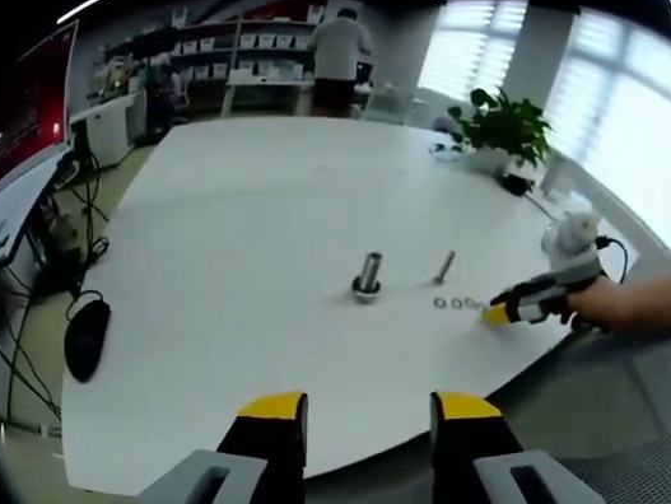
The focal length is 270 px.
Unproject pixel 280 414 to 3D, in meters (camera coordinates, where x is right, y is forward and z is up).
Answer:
(-0.022, 0.084, -0.058)

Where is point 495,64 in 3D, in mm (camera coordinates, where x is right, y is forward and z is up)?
(1743, 2148, 2253)

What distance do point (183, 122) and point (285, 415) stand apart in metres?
4.30

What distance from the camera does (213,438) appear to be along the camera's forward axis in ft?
0.62

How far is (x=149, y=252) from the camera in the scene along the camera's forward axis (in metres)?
0.36

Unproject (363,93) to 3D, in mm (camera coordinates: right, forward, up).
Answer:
(283, 2832, 1910)

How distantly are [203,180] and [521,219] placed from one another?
84.5cm

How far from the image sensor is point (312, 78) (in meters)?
2.56

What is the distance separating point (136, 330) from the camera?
0.842 feet

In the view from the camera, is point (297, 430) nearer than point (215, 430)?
Yes

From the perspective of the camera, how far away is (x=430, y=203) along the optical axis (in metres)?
0.60

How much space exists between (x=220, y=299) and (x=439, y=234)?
1.312ft

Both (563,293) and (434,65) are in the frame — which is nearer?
(563,293)

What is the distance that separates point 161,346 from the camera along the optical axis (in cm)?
25.0

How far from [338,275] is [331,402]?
0.18 meters

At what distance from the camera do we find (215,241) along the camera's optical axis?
1.292 ft

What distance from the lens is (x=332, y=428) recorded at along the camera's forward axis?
0.707ft

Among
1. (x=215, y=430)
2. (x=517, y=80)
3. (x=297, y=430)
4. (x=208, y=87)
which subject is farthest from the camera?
(x=208, y=87)

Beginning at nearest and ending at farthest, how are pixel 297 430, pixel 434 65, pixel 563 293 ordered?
pixel 297 430
pixel 563 293
pixel 434 65

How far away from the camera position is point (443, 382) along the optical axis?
0.26m

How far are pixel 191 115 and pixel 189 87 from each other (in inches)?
24.41

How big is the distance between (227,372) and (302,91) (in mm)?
2888
